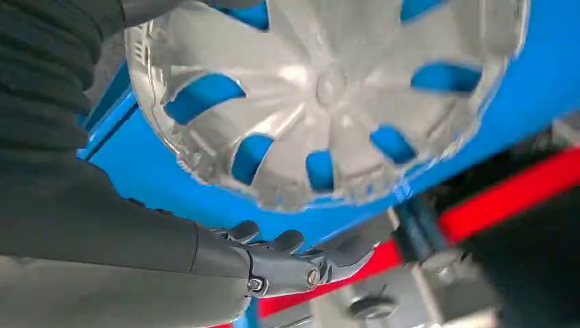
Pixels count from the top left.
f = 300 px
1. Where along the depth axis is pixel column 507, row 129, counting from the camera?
The depth is 375 millimetres.
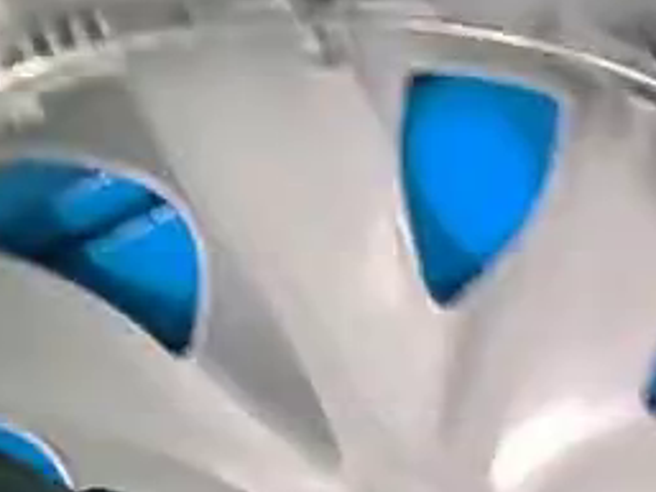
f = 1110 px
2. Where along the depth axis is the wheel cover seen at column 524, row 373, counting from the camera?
The depth is 285 millimetres.
